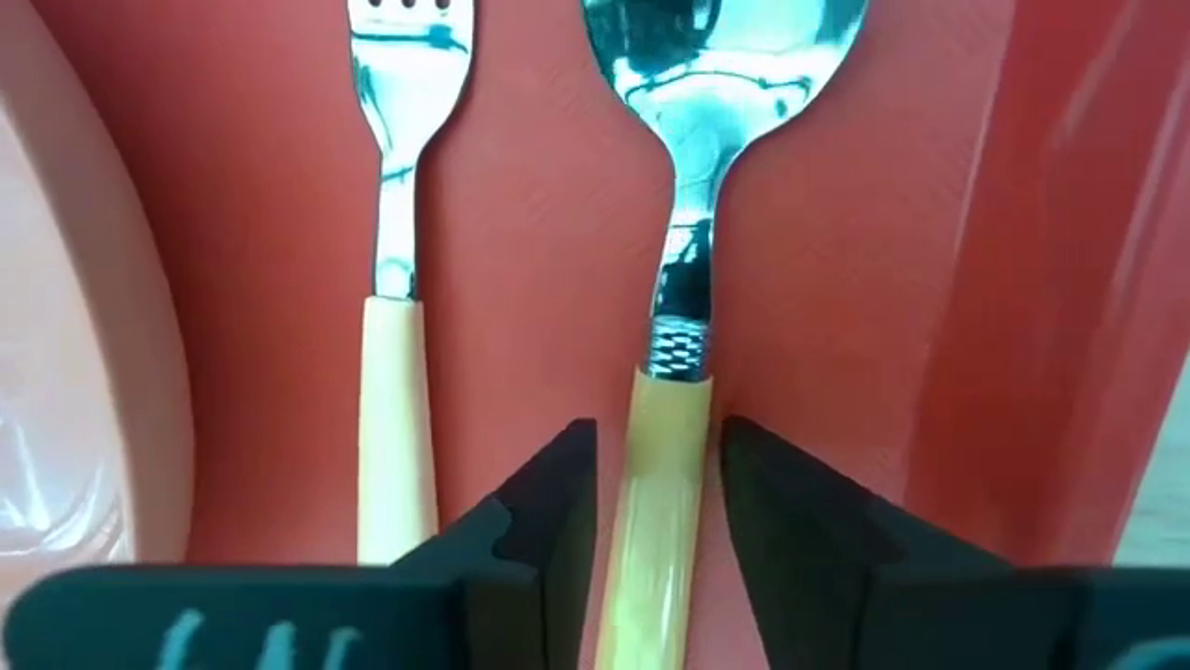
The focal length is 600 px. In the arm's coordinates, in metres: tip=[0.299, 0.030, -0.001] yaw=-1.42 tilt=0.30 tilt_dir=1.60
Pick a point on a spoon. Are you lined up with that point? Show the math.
Spoon: at (688, 224)
Spot straight below the gripper: (656, 439)
Error right in the image ~ 0.004 m
Error up in the image ~ 0.039 m
Image right, in the arm's axes = (cos(yaw), sin(yaw)) = (cos(-1.42), sin(-1.42)) = (0.150, -0.989)
Image up, in the arm's axes = (-sin(yaw), cos(yaw)) = (0.989, 0.150)
Move = error right * image right + error up * image up = 0.004 * (0.150, -0.989) + 0.039 * (0.989, 0.150) = (0.039, 0.002) m
Goal = tip + move = (0.299, 0.030) + (0.039, 0.002) = (0.338, 0.032) m
Length of the move = sqrt(0.039**2 + 0.002**2) = 0.039 m
Lined up (within 0.02 m)? 0.039 >= 0.02, so no
